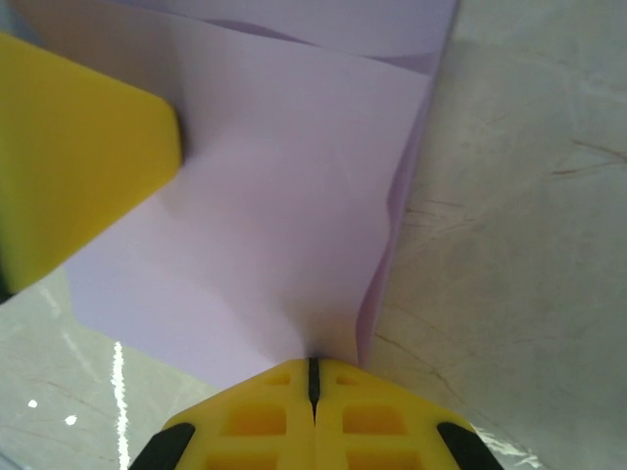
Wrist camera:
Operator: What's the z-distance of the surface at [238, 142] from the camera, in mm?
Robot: 78 millimetres
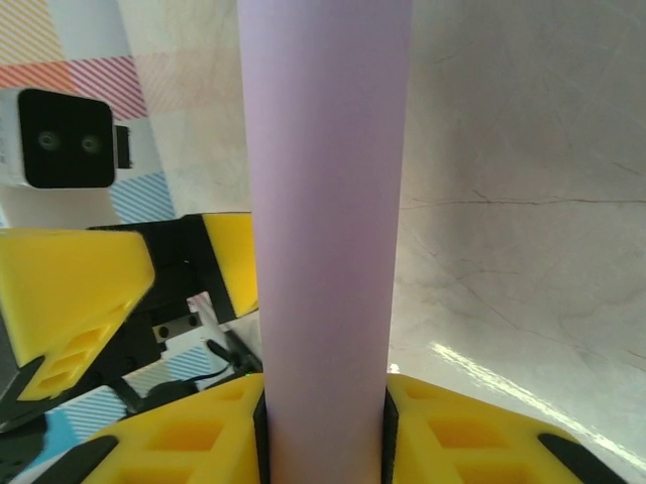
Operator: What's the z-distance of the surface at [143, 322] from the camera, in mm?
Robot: 181 millimetres
